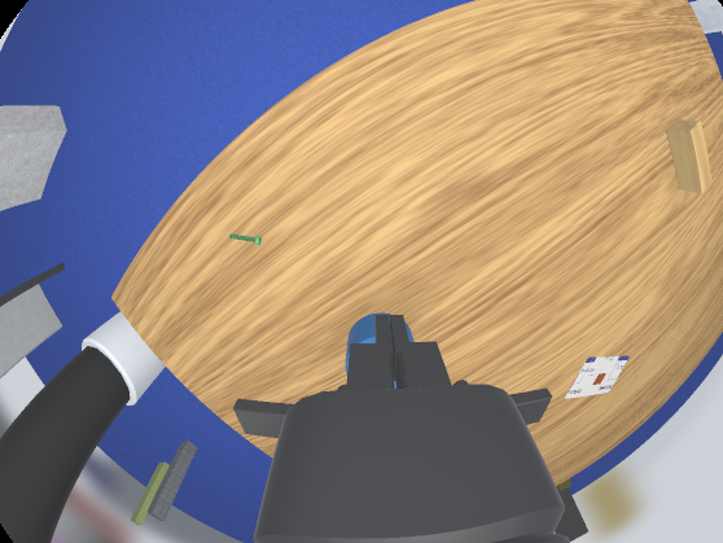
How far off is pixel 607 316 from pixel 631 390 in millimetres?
186

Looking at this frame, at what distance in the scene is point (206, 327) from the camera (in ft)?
0.611

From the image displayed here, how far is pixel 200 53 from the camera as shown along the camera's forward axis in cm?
75.4

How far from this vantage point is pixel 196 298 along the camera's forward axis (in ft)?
0.585

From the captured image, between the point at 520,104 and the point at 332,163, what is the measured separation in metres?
0.123

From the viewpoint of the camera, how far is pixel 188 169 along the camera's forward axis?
0.924 m

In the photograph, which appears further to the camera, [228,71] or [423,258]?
[228,71]

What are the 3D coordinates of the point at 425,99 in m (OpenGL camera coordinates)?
(0.035, 0.098, -0.133)

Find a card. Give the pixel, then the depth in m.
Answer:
(597,376), 0.202 m

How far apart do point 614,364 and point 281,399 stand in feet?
1.122

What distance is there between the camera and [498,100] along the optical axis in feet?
0.428

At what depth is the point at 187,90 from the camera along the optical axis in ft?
2.651

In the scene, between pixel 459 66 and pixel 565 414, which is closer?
pixel 459 66

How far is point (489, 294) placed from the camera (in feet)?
0.566

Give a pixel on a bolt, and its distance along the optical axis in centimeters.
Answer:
(246,239), 15.9 centimeters

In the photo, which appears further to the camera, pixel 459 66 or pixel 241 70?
pixel 241 70

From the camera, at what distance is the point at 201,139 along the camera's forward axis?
2.904 ft

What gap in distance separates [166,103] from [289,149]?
122.7 centimetres

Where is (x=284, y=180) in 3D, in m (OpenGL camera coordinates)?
(-0.045, 0.053, -0.151)
